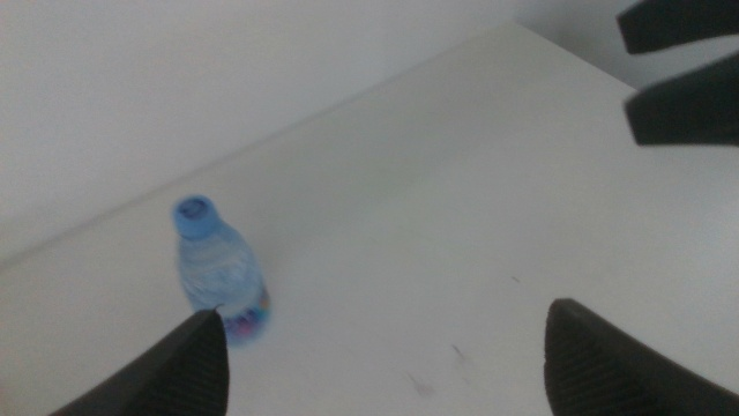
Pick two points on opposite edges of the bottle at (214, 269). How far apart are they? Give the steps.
Physical span ≈ 6.3 cm
Edge pixels: (183, 286), (252, 251)
Apparent span = √((252 - 183)² + (286 - 251)²) = 77 px
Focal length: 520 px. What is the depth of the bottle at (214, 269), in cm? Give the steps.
Depth = focal length × physical span / apparent span = 520 × 6.3 / 77 = 42.5 cm
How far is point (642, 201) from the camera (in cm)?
59.4
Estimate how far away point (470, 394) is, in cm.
46.0
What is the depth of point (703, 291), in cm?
51.9
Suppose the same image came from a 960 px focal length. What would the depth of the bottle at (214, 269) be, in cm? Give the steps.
Depth = focal length × physical span / apparent span = 960 × 6.3 / 77 = 78.5 cm
